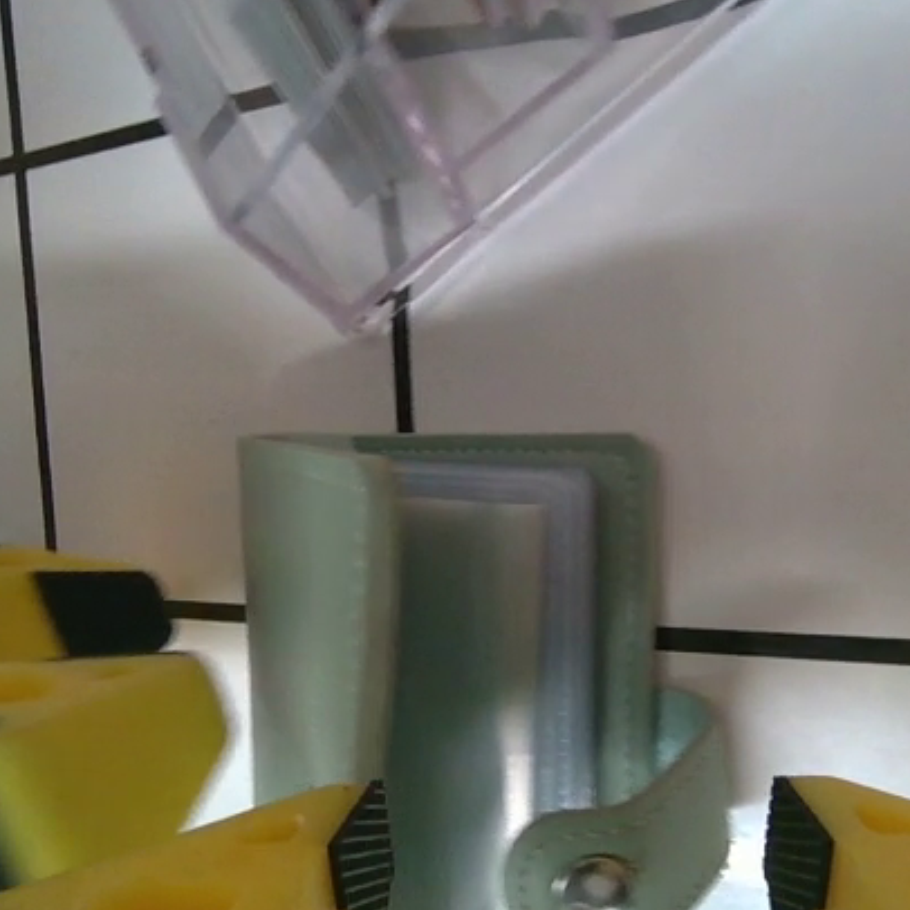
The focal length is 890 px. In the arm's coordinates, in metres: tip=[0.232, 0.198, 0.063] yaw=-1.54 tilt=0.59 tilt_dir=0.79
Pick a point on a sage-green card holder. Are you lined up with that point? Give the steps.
Sage-green card holder: pixel (595, 881)
Spot straight below the gripper: (711, 702)
Error right in the picture ~ -0.006 m
Error up in the picture ~ -0.016 m
Picture right, in the arm's axes = (cos(yaw), sin(yaw)) = (cos(-1.54), sin(-1.54)) = (0.031, -1.000)
Picture up, in the arm's axes = (-sin(yaw), cos(yaw)) = (1.000, 0.031)
Move = error right * picture right + error up * picture up = -0.006 * (0.031, -1.000) + (-0.016) * (1.000, 0.031) = (-0.016, 0.006) m
Goal = tip + move = (0.232, 0.198) + (-0.016, 0.006) = (0.216, 0.204) m
Length of the move = sqrt((-0.016)**2 + 0.006**2) = 0.017 m
Lined up (within 0.02 m)? 0.017 < 0.02, so yes
